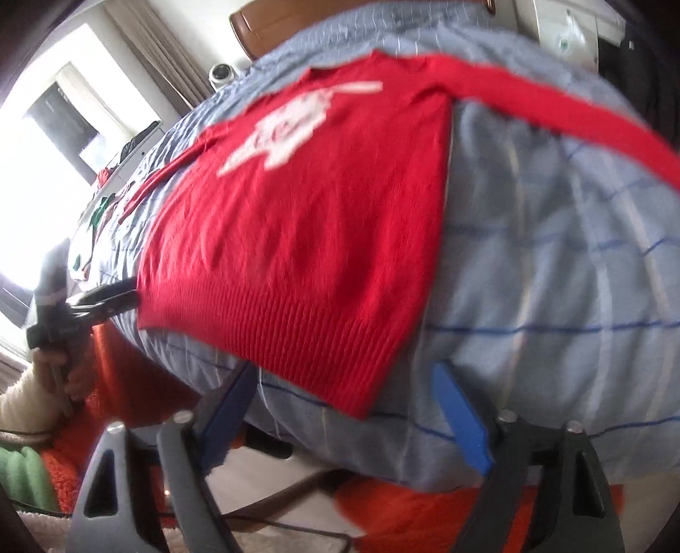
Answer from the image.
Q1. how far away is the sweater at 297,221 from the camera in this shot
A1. Close to 158 mm.

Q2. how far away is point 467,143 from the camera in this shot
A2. Close to 143 mm.

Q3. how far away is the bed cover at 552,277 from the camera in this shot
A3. Close to 91 mm.

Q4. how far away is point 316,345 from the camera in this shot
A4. Close to 128 mm.

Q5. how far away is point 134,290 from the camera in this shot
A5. Close to 233 mm.

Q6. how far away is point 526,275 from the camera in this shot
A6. Close to 98 mm.

